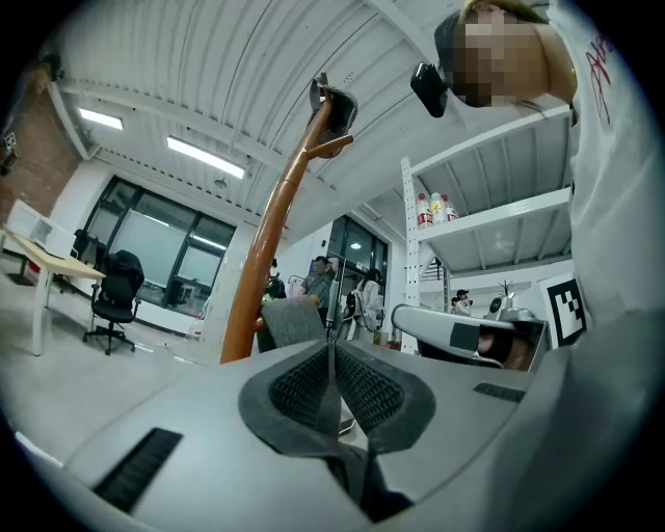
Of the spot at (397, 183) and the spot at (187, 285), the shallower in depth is the spot at (397, 183).
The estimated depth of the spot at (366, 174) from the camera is one hundred ninety-six centimetres.
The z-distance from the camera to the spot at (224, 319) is two hundred forty-six centimetres.
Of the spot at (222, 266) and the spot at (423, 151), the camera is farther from the spot at (222, 266).
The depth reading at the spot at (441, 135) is one hundred eighteen centimetres.
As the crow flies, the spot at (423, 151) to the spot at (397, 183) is fifty-one centimetres.
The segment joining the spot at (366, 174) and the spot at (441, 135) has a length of one hundred five centimetres.
